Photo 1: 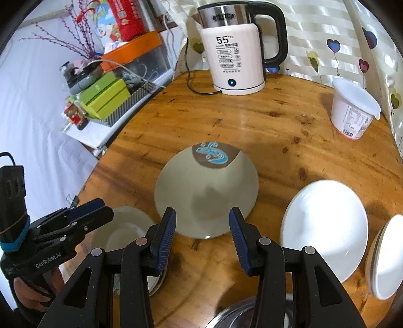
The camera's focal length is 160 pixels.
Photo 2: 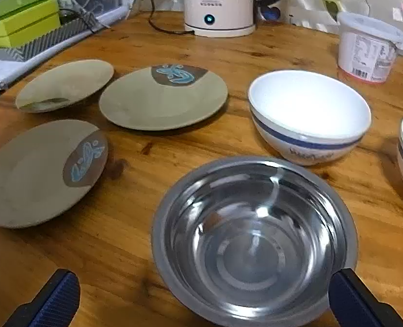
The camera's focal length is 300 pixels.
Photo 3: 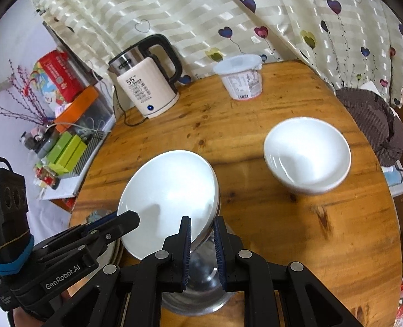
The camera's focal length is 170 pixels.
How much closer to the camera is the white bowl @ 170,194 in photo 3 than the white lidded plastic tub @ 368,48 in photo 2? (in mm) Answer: 181 mm
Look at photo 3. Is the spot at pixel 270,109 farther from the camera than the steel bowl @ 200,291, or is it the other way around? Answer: The spot at pixel 270,109
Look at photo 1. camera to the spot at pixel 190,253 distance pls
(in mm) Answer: 185 mm
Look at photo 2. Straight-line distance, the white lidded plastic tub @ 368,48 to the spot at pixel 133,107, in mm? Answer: 340 mm
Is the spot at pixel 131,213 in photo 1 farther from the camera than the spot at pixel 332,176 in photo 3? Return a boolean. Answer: True
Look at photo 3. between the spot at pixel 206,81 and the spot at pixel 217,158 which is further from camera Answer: The spot at pixel 206,81
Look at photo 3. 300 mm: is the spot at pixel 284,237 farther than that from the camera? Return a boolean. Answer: False
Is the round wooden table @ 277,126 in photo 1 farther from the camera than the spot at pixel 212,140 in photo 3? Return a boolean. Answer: False
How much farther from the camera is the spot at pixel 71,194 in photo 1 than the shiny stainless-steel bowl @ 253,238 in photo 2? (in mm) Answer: 677 mm
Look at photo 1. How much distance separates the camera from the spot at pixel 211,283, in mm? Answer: 157 mm
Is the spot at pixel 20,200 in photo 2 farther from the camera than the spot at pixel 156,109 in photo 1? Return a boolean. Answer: False
